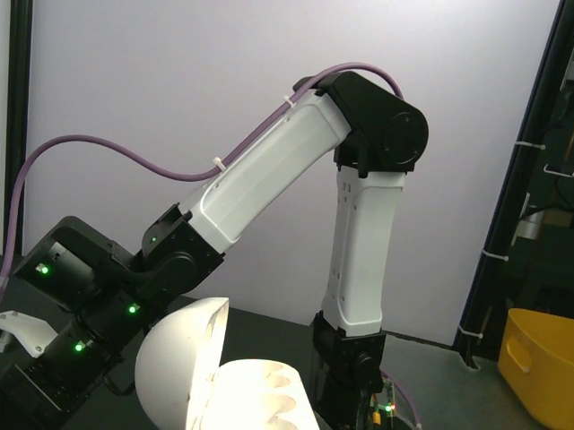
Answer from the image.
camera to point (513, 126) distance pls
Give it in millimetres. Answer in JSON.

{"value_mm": 739}

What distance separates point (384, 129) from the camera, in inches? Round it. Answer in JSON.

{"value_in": 15}

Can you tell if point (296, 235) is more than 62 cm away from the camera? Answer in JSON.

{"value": true}

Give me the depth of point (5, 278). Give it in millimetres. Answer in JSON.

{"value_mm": 351}

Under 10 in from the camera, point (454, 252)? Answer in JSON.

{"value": false}

